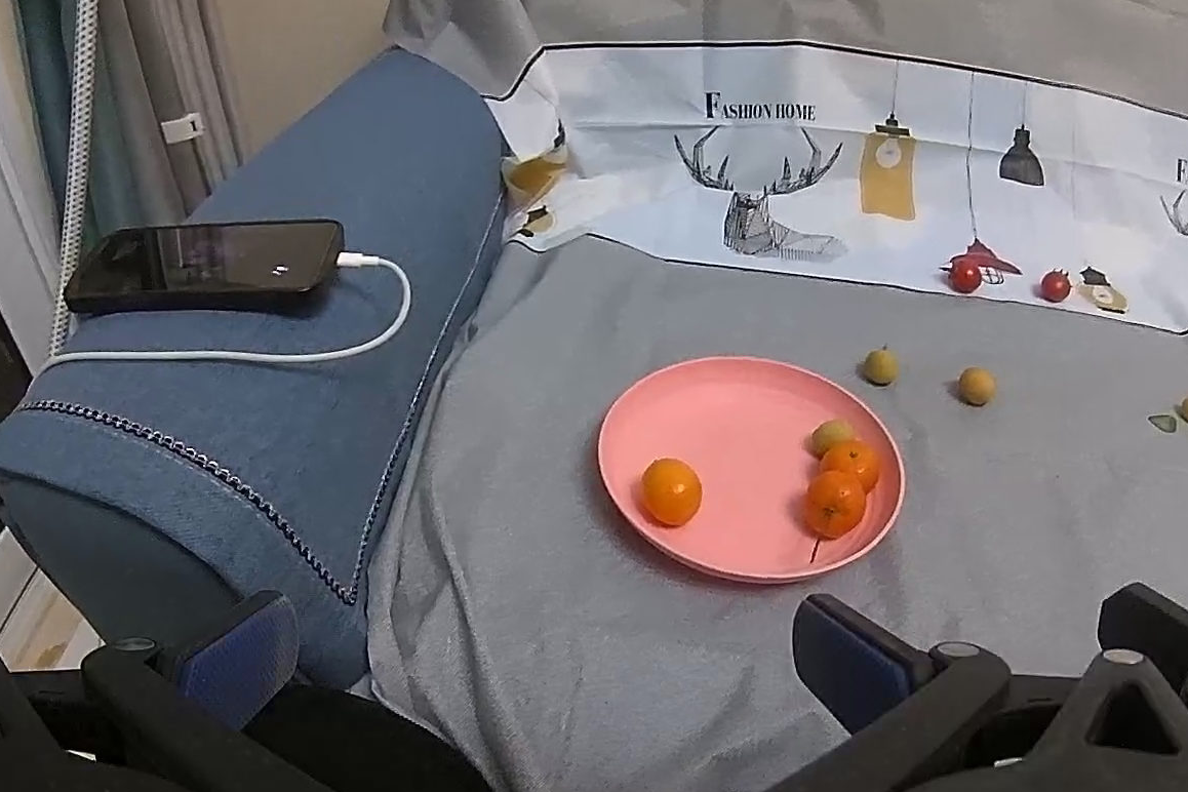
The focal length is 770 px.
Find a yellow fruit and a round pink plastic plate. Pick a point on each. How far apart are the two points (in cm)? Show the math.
Yellow fruit: at (978, 384), depth ≈ 52.7 cm
Round pink plastic plate: at (733, 417), depth ≈ 52.5 cm
Offset in the image plane ≈ 20.6 cm
Depth offset = 52.7 - 52.5 = 0.2 cm
Total distance = √(offset in the image plane² + depth offset²) = √(20.6² + 0.2²) = 20.6 cm
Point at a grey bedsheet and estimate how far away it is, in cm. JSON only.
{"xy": [596, 676], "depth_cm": 38.7}
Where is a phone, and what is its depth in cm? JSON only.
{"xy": [260, 264], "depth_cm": 39.4}
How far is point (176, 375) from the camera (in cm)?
34.0
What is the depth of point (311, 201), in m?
0.487
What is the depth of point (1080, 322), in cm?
60.3
